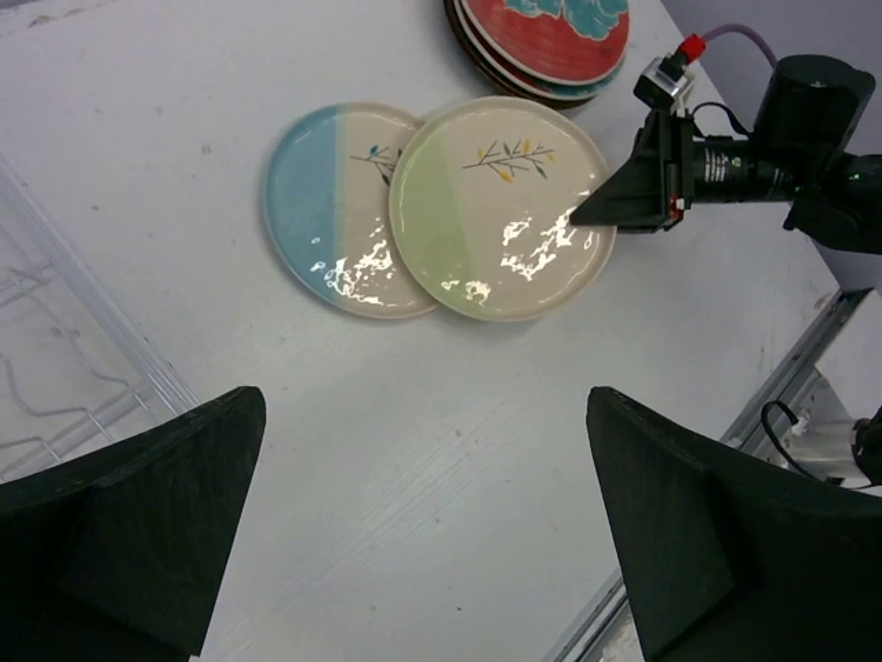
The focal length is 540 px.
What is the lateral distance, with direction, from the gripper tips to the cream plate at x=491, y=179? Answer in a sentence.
The left/right gap between the gripper fingers and the cream plate at x=491, y=179 measures 5 cm to the right.
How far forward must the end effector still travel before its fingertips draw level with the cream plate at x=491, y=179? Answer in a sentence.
Depth-wise, along the approach, the cream plate at x=491, y=179 lies in front of the fingers by 36 cm.
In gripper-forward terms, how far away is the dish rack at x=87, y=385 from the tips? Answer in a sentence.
The axial distance from the jaws to the dish rack is 14 cm.
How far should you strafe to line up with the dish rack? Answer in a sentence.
To line the gripper up with the dish rack, it needs to move 25 cm to the left.
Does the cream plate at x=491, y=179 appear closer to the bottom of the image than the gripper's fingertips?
No.
